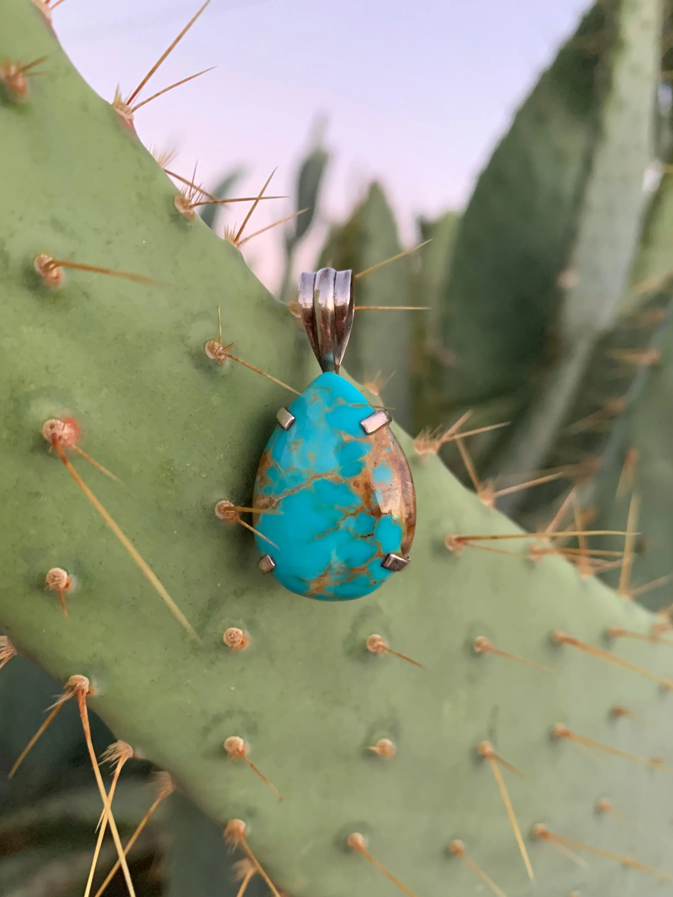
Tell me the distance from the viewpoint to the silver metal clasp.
10.7 cm.
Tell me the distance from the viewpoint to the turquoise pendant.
10.3 cm.
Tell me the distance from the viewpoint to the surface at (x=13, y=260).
9.7 cm.
